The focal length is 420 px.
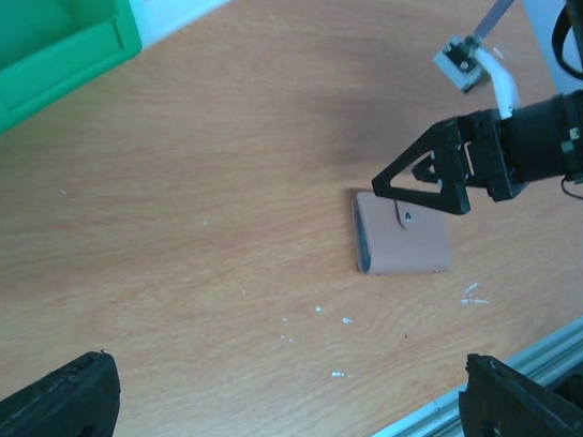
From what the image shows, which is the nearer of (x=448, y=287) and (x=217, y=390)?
(x=217, y=390)

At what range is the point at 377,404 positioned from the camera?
0.355m

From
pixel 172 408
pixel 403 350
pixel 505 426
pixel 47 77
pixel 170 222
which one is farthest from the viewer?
pixel 403 350

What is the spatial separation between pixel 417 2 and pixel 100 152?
463 mm

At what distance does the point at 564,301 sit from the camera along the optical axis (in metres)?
0.537

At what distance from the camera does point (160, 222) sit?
0.304 m

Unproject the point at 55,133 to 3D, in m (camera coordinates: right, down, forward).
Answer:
(-0.162, -0.058, 0.285)

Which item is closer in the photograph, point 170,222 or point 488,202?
point 170,222

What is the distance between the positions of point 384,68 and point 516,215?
250mm

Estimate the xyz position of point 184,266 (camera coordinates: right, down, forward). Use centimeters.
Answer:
(-7.8, 3.5, 30.4)

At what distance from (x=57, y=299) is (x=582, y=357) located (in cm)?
57.9

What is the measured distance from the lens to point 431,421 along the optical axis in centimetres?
38.1

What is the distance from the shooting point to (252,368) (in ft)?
1.013

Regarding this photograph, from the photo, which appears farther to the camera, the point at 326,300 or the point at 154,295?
the point at 326,300

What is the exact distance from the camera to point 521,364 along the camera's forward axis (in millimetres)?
463

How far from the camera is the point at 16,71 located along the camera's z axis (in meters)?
0.238

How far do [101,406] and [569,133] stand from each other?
0.313m

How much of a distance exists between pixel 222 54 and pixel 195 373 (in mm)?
268

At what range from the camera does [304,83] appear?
41.4 centimetres

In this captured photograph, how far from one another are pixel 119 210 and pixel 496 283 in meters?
0.408

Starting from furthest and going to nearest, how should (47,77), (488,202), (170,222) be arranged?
1. (488,202)
2. (170,222)
3. (47,77)

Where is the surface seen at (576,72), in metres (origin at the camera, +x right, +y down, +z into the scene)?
(0.191, -0.098, 0.283)

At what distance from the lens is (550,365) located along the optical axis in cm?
48.4
